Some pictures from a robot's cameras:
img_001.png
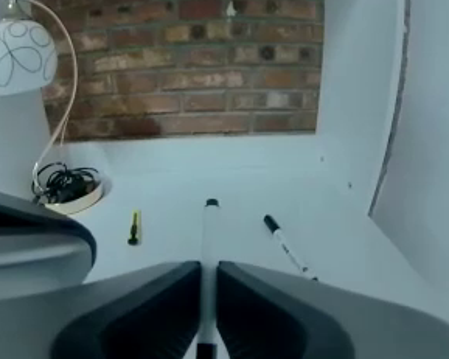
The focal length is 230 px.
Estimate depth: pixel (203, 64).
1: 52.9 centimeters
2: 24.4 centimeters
1
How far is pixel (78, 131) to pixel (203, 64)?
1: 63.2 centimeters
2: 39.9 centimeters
2
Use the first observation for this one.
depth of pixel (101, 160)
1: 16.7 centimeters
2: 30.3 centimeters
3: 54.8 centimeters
3
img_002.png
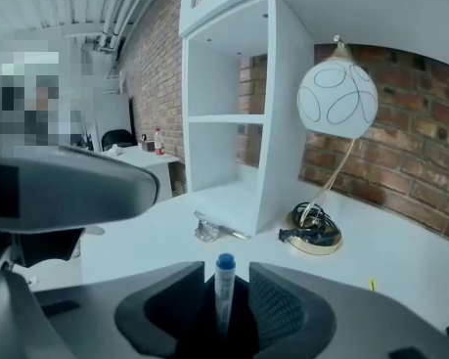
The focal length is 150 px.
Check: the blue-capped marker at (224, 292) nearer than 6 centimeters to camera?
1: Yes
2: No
2
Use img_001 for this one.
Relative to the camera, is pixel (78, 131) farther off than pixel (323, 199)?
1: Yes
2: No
1
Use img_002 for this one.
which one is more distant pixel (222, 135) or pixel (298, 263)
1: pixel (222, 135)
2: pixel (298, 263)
1
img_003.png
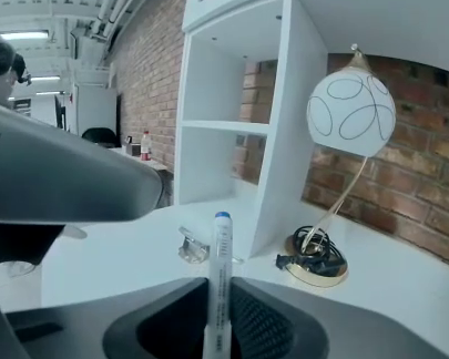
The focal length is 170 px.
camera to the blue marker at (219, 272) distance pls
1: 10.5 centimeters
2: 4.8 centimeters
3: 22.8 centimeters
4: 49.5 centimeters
1
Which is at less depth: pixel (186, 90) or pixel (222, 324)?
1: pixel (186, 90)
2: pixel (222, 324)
2
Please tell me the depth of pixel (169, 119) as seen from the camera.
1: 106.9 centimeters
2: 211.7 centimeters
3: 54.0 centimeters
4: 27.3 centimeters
1
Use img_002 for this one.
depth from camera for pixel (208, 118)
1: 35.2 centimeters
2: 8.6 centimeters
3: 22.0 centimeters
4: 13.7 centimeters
1
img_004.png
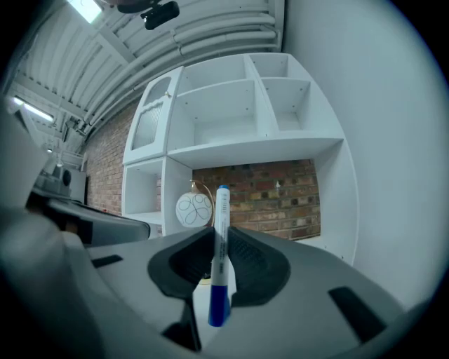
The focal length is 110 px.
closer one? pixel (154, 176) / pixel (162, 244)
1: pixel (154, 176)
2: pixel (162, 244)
2
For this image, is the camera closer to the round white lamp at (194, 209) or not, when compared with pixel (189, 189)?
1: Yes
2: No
1
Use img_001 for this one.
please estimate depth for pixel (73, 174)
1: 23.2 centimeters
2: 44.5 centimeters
2
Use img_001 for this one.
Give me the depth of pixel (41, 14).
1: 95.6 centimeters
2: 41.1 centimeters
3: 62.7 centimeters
2
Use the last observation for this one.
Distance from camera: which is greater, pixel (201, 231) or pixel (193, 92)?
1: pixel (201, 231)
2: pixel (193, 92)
2
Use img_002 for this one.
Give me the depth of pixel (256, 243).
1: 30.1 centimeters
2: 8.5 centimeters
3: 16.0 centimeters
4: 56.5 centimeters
1
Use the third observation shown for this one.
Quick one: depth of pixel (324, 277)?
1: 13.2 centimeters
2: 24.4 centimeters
2
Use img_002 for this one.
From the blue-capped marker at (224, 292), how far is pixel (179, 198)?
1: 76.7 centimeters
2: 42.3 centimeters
2
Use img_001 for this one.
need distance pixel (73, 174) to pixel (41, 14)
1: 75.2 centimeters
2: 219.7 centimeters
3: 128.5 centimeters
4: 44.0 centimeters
4
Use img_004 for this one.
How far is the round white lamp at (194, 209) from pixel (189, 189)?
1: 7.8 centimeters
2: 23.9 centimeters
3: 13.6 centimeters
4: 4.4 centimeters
2
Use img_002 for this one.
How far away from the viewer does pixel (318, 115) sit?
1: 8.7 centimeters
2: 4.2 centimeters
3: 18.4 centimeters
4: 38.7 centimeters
3
